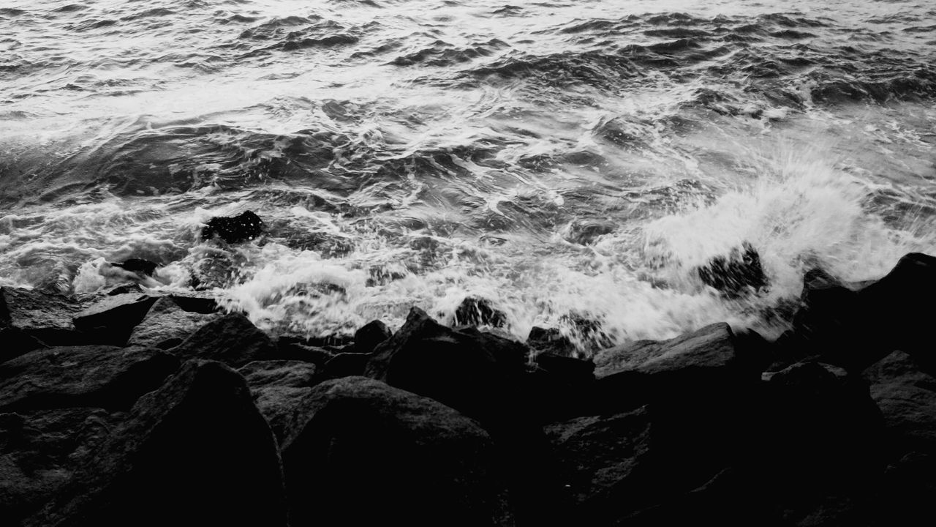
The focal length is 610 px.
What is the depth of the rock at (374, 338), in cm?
447.7
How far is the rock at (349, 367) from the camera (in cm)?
379.5
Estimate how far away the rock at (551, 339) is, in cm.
508.2
